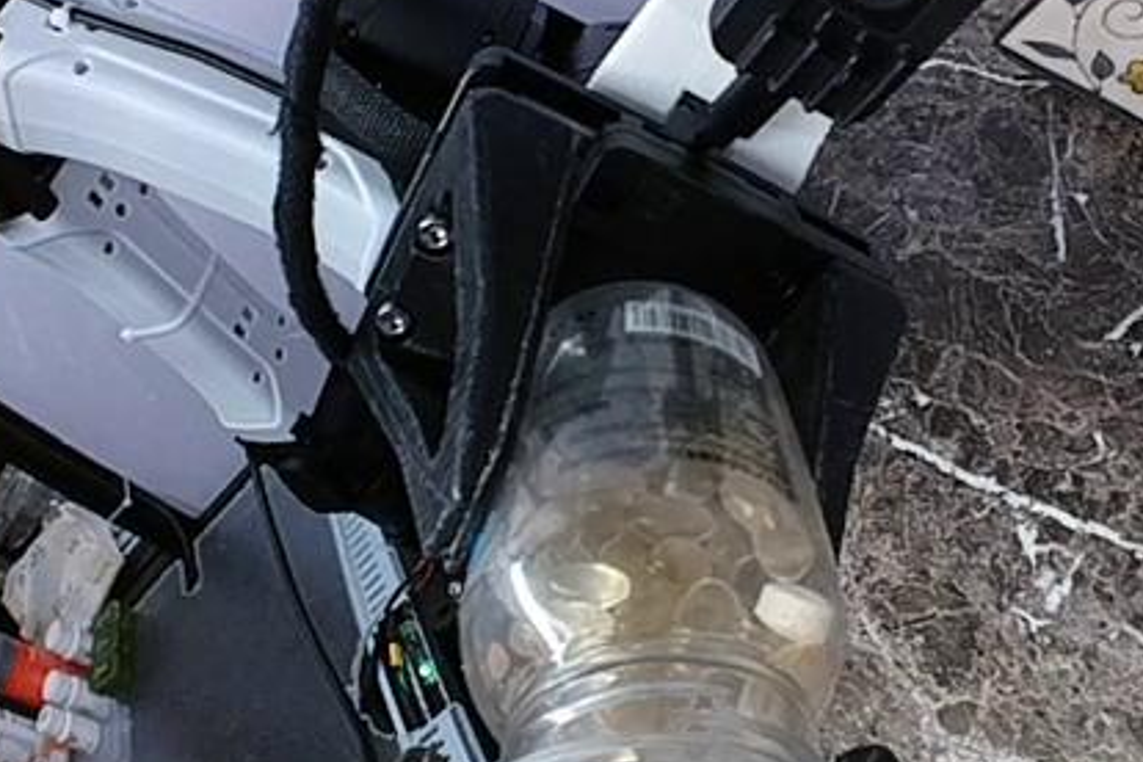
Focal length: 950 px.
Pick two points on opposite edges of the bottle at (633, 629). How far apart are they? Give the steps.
Real size ≈ 4.6 cm
Edge pixels: (462, 629), (843, 629)
Apparent size = 843 − 462 = 381 px
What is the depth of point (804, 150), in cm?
19.9
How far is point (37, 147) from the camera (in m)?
0.30
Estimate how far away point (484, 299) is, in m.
0.14
